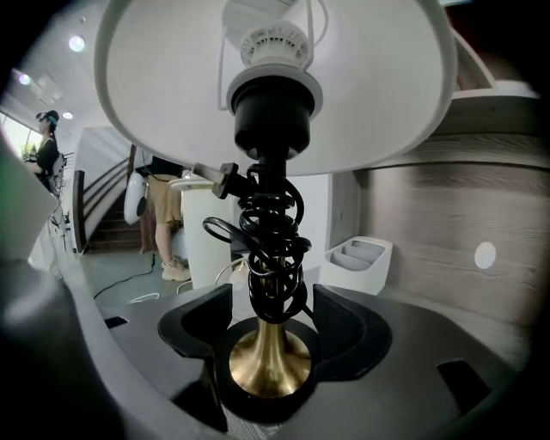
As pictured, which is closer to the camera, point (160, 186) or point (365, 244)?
point (365, 244)

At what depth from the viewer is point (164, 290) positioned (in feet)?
2.441

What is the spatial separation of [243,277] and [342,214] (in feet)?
1.284

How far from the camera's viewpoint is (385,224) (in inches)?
10.40

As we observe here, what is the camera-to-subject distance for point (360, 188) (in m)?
0.309

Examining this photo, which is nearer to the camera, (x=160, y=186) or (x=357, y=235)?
(x=357, y=235)

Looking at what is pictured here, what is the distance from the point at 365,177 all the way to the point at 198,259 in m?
0.865

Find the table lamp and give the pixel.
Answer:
(268, 362)

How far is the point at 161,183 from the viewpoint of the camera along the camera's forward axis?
80.2cm

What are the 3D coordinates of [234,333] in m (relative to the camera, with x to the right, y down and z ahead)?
(-0.050, 0.141, 0.127)

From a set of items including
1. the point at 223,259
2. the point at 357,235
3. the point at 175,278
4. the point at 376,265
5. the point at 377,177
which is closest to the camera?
the point at 376,265

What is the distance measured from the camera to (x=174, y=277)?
89.6 cm

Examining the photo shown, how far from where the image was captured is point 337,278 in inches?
7.78

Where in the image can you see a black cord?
(273, 250)

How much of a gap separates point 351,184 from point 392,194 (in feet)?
0.344

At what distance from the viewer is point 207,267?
696 mm

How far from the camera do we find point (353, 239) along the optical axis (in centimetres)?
28.8

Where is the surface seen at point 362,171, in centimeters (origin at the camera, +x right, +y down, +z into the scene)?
(23.6, -13.0, 30.0)

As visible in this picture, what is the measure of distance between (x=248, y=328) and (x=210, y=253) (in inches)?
26.18
